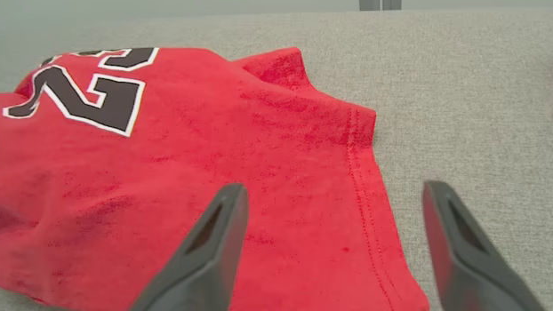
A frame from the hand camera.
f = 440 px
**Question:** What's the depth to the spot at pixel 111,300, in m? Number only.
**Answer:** 0.211

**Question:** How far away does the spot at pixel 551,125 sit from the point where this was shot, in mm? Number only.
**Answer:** 272

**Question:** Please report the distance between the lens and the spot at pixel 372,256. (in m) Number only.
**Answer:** 0.217

